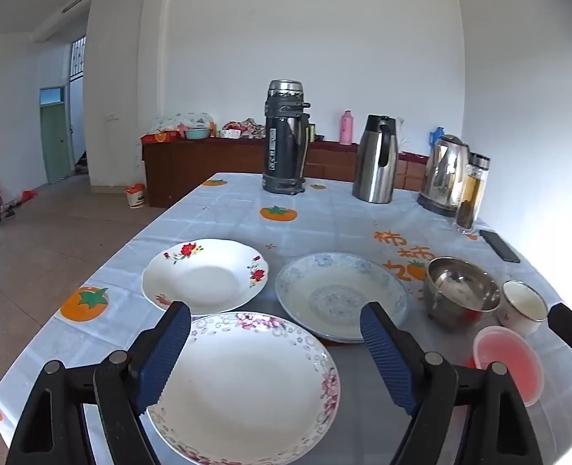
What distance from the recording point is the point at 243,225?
1.741ft

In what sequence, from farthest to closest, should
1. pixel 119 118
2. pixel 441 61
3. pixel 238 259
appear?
pixel 119 118 → pixel 441 61 → pixel 238 259

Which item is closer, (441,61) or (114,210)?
(441,61)

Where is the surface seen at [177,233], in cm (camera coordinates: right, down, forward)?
(-22.2, 0.1, 48.9)

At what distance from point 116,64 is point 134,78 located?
0.484m

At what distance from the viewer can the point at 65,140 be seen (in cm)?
387.9

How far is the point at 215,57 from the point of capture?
233.6cm

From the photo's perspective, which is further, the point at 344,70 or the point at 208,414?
the point at 344,70

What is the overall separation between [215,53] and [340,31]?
141.6 cm

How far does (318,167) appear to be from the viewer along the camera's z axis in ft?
7.780

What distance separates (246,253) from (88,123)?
4.149m

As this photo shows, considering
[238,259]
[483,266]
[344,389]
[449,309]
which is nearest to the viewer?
[344,389]

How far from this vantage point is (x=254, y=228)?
524 mm

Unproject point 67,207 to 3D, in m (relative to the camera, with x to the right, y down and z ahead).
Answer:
(-3.120, -0.379, 2.654)

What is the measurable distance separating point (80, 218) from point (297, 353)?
3.278 metres

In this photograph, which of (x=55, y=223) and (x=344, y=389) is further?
(x=55, y=223)

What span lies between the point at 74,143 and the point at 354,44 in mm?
5890

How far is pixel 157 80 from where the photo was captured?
2434 millimetres

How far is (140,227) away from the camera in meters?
2.275

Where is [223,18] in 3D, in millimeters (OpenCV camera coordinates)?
(-681, -2458, 2100)

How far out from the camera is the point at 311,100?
8.023 feet

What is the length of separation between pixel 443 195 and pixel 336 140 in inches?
82.46

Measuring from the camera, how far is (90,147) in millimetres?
2944
